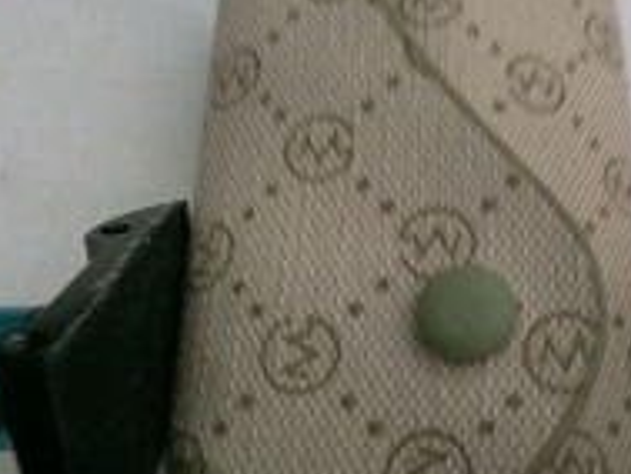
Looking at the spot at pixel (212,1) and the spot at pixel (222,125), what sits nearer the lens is the spot at pixel (222,125).
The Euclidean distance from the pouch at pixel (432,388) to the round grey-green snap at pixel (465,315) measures 0.9 cm.
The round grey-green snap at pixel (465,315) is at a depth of 8.0 cm.
